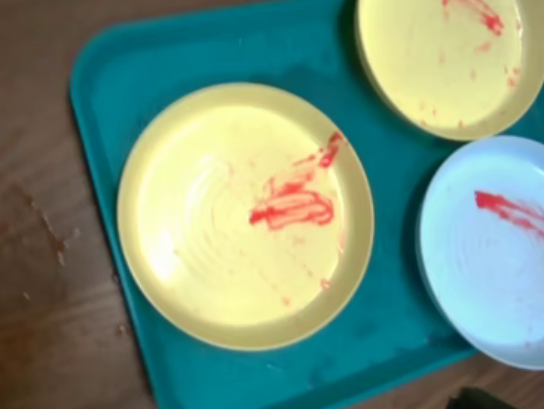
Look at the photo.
Q1. What's the depth to the plate at x=247, y=210?
A1. ~0.354 metres

Q2. Quick check: width of the plate at x=247, y=210?
A2. ~0.187 metres

